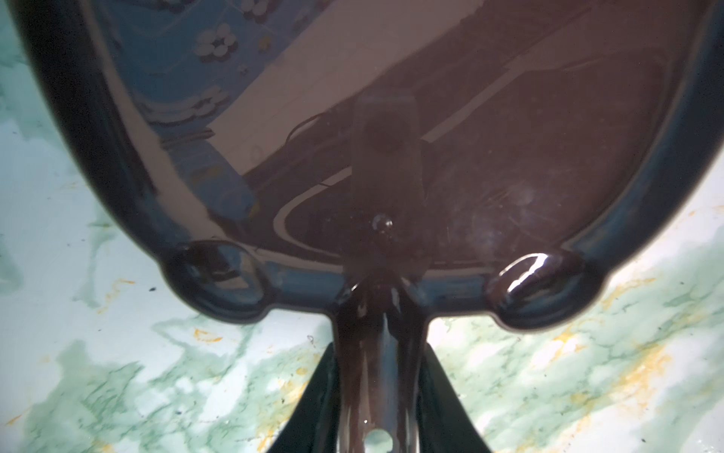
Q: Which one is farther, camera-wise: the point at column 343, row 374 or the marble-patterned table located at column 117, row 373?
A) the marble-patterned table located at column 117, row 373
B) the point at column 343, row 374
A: A
